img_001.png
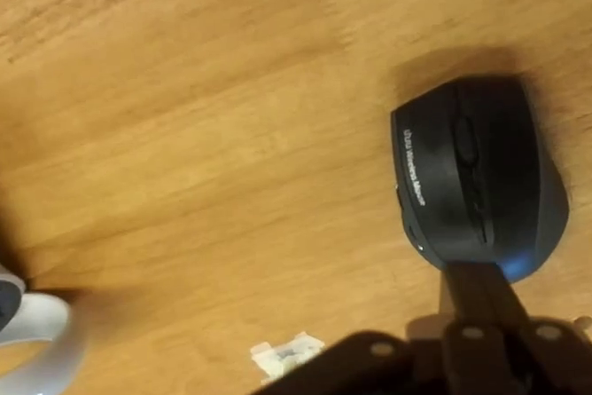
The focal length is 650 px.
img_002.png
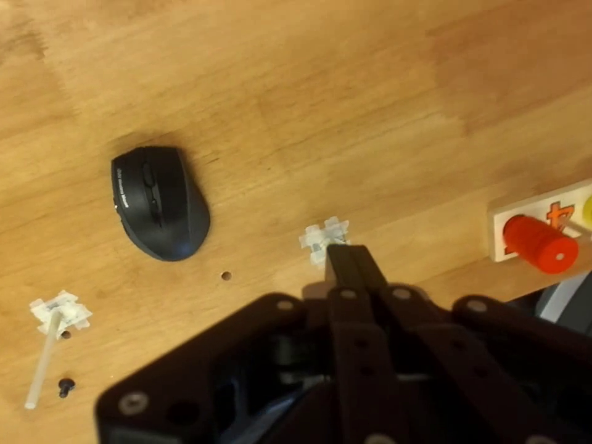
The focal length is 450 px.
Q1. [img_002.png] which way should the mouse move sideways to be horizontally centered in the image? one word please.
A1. right

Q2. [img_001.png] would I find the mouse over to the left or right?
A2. right

